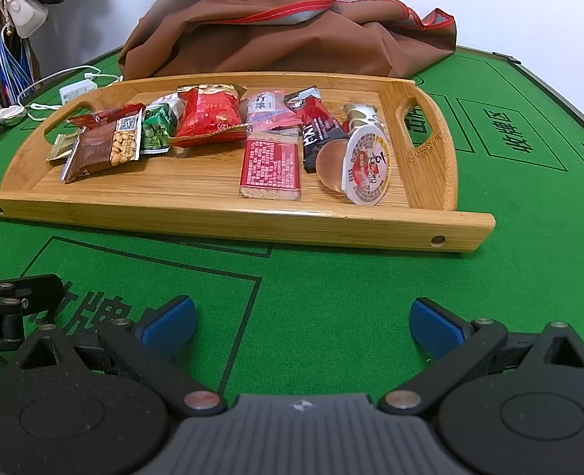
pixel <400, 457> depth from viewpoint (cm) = 4
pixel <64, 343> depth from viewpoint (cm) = 7
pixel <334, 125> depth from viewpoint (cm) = 24
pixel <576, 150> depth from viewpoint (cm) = 30
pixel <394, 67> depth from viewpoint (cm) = 39
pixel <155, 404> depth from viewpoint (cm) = 5
